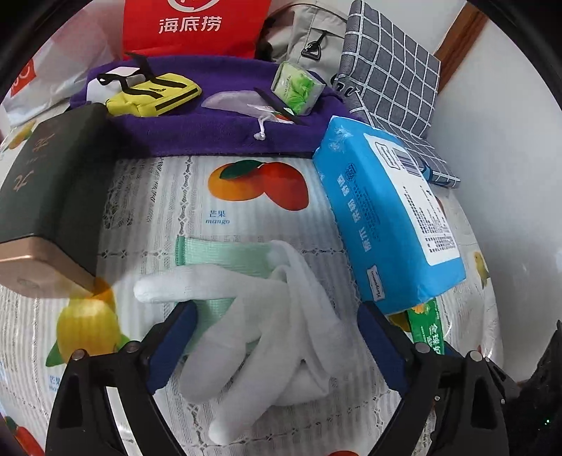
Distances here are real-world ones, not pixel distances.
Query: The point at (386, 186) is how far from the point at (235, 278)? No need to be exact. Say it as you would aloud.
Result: four inches
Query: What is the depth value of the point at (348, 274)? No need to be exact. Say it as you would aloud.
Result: six inches
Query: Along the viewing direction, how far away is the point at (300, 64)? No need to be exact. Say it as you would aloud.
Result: ten inches
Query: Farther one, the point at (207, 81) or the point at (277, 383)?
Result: the point at (207, 81)
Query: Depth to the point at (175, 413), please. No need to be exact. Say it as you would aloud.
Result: three inches
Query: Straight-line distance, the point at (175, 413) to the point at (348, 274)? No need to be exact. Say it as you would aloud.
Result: six inches
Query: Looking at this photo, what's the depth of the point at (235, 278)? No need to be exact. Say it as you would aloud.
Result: five inches
